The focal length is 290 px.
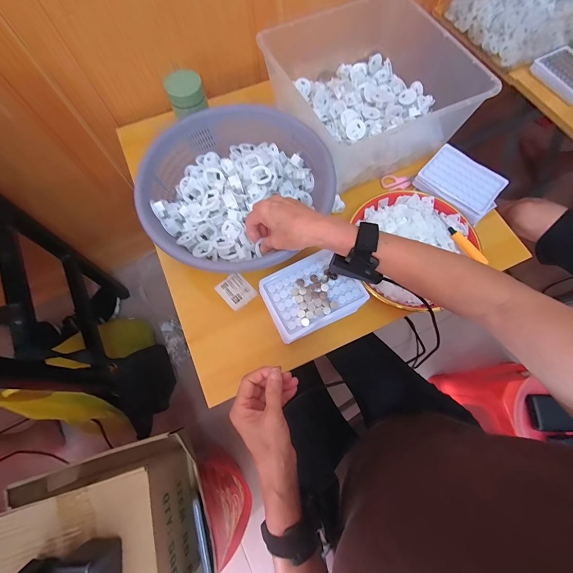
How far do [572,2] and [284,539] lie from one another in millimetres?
1127

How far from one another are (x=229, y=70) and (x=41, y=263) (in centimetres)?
83.5

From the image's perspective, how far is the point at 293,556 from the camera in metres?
0.289

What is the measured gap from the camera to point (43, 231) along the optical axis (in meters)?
0.661

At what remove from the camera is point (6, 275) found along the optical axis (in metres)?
0.498

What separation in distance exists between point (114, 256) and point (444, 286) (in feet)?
3.255

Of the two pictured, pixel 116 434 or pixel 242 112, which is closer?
pixel 242 112

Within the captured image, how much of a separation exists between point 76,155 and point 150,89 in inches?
9.10

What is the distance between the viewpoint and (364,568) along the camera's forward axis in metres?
0.221

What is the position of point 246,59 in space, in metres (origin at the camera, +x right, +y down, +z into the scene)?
(-0.088, -0.494, 0.637)

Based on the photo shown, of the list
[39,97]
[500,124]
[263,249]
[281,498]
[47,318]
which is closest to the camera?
[281,498]

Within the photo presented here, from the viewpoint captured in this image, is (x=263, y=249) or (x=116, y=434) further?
(x=116, y=434)

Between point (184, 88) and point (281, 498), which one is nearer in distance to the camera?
point (281, 498)

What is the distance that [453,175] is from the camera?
20.90 inches

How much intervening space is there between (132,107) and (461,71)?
62.9 centimetres

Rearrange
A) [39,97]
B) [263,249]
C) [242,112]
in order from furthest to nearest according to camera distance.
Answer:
[39,97] → [242,112] → [263,249]

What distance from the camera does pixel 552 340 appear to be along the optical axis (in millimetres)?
237

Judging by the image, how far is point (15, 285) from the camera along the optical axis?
1.644 ft

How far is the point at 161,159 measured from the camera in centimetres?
46.6

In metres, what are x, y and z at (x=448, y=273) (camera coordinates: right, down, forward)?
(0.174, -0.014, 0.315)

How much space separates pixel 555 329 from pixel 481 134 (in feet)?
3.993

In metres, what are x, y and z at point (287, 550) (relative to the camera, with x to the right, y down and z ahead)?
(0.001, 0.262, 0.290)

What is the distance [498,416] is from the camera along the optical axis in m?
0.650
